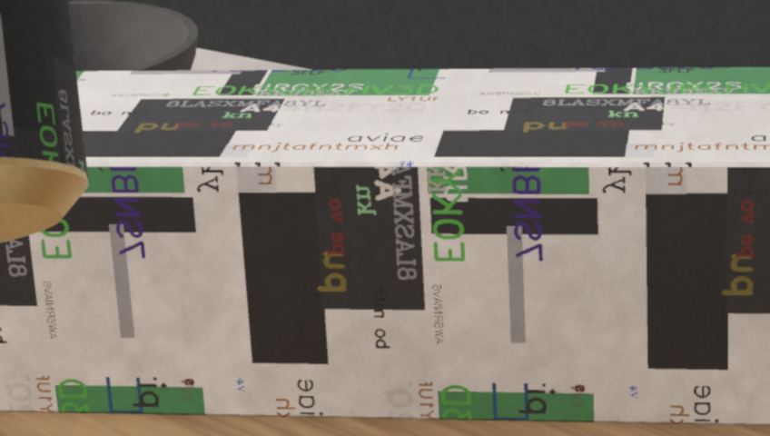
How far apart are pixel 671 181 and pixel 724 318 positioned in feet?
0.112

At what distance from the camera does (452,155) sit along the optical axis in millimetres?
501

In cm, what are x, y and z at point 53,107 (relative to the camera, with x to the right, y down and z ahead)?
(-4.3, -1.4, 29.7)

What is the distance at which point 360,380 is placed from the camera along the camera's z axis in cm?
52.0

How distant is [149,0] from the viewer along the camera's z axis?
10.259 ft

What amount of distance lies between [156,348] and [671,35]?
7.792 ft

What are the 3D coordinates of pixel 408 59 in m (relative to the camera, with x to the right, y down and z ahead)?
(0.029, -0.196, 2.816)

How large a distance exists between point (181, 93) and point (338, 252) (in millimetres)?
70

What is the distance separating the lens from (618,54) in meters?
2.791

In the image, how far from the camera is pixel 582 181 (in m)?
0.494

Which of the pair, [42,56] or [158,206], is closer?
[42,56]

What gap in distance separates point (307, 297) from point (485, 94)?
0.222ft

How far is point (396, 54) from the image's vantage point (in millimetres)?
2839

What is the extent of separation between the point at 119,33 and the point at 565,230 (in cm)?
27.8

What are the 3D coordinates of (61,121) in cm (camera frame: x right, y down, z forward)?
(-4.3, -1.3, 29.9)

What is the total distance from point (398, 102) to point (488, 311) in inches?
2.35

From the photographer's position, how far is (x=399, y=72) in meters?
0.559

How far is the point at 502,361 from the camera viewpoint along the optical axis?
0.513 m

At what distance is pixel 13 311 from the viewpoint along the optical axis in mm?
526

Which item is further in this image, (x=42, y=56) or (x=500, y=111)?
(x=500, y=111)
